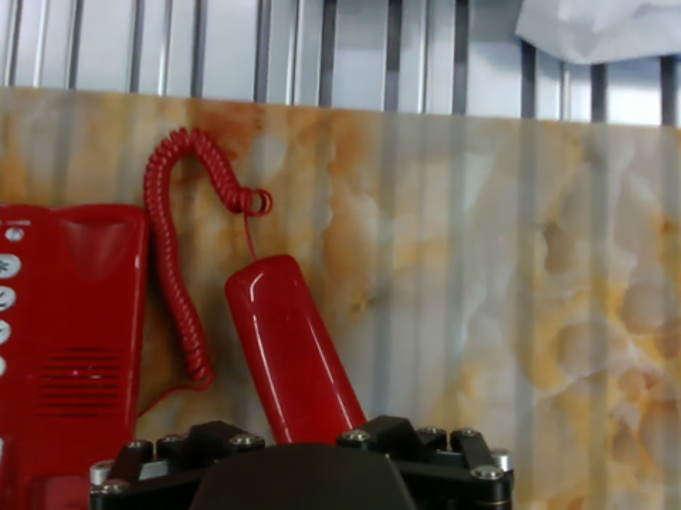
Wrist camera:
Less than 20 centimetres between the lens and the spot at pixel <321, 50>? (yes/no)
No

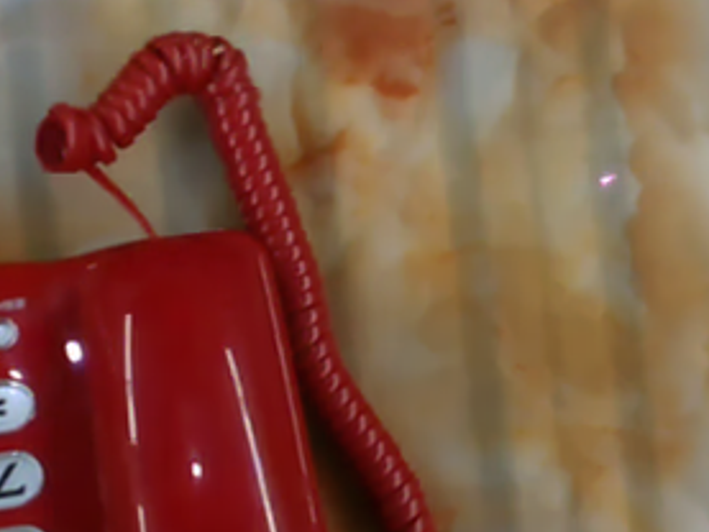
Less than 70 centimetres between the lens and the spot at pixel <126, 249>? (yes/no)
Yes

